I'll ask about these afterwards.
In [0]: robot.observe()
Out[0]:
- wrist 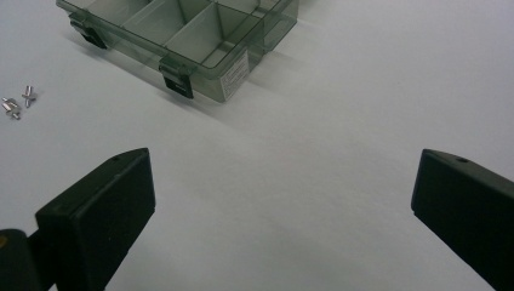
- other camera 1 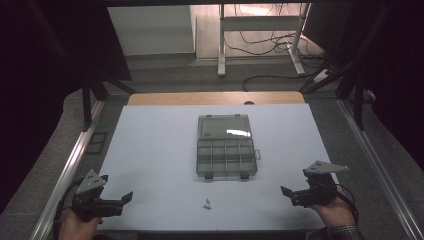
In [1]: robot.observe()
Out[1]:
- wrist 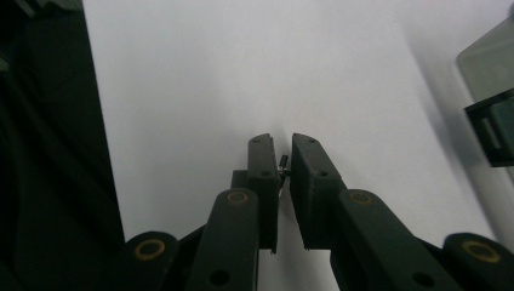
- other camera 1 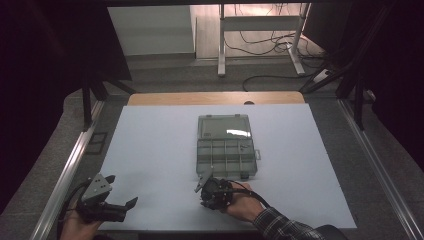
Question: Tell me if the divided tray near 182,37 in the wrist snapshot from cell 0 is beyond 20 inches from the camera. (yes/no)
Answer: no

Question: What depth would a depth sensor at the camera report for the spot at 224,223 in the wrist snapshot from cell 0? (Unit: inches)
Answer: 6.7 inches

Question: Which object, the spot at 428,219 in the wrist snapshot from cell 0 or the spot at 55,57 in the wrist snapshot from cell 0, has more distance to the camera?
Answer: the spot at 55,57 in the wrist snapshot from cell 0

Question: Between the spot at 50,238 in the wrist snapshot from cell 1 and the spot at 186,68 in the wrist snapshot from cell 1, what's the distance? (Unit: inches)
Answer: 4.6 inches

